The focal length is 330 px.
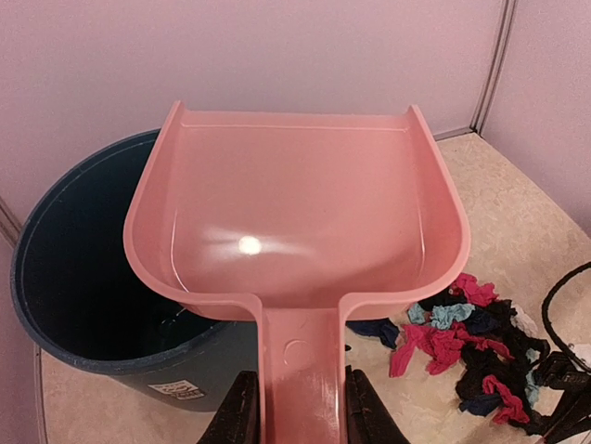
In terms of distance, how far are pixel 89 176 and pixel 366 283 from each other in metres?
0.291

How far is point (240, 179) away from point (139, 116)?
0.420 metres

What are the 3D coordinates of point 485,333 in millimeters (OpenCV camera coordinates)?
(271, 159, 395)

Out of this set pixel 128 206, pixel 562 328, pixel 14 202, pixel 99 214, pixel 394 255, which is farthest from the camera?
pixel 14 202

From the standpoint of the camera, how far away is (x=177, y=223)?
0.500ft

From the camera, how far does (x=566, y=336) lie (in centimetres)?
39.9

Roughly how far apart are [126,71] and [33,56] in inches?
6.15

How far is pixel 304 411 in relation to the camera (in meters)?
0.078

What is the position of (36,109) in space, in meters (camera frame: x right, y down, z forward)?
(-0.407, -0.177, 0.382)

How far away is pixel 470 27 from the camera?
602 millimetres

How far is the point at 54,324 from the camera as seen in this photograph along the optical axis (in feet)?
0.677

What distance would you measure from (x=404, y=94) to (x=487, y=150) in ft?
0.944

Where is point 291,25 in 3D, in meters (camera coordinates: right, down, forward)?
(-0.006, -0.326, 0.479)

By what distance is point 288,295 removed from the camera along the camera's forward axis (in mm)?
138

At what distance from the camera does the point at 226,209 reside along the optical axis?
6.12 inches

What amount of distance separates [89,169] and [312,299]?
27.5 centimetres

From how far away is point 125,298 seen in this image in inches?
14.84

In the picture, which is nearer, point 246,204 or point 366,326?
point 246,204

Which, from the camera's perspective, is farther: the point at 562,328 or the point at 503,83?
the point at 503,83

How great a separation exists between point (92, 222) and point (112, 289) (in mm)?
91

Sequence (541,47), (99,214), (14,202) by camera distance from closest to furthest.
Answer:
(99,214), (14,202), (541,47)

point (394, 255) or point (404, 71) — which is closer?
point (394, 255)

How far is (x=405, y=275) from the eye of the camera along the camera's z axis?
0.139 metres
